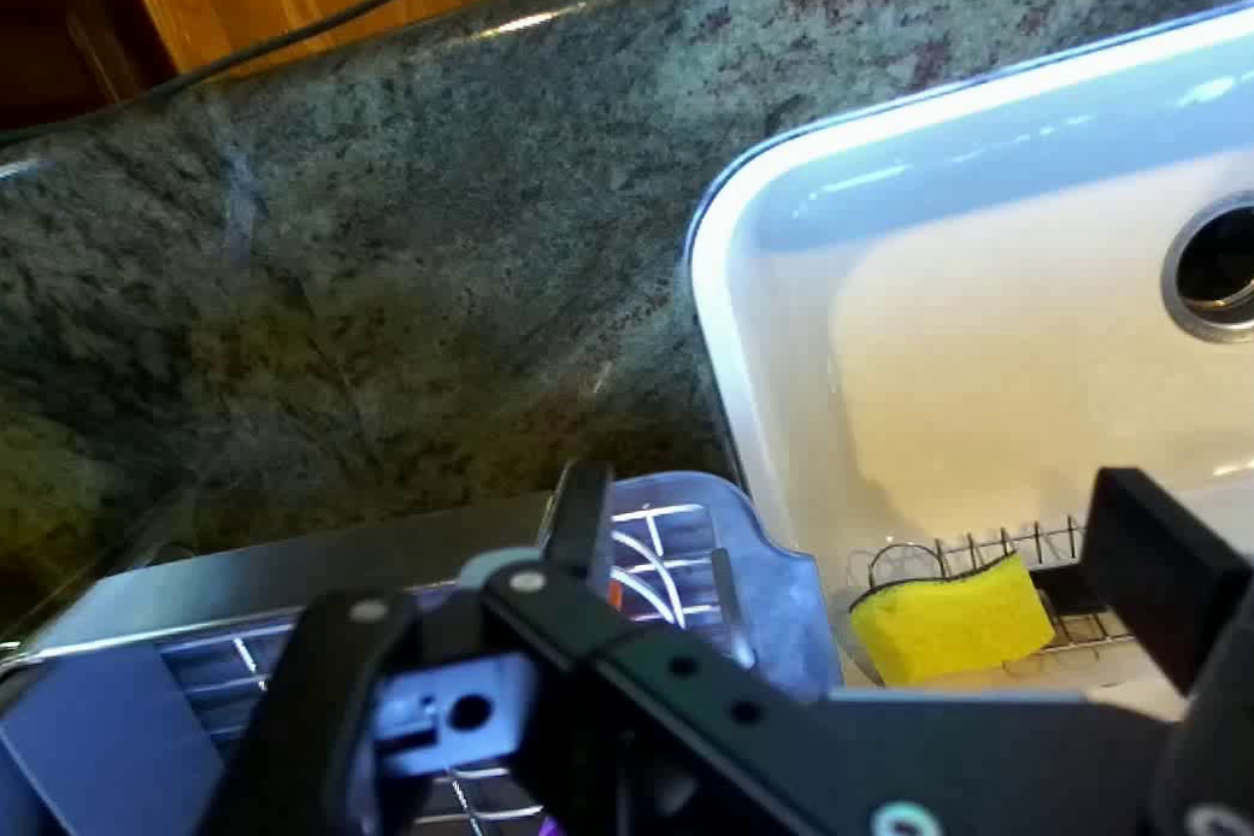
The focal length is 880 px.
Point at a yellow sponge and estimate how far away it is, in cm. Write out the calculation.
Pixel: (938, 627)
Endpoints: (863, 643), (1040, 601)
Size in the image = √((1040 − 863)² + (643 − 601)²) = 182 px
True size ≈ 11.6 cm
Depth = focal length × true size / size in the image = 880 × 11.6 / 182 = 56.1 cm
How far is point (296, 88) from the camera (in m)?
0.56
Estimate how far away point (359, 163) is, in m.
0.59
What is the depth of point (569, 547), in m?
0.13
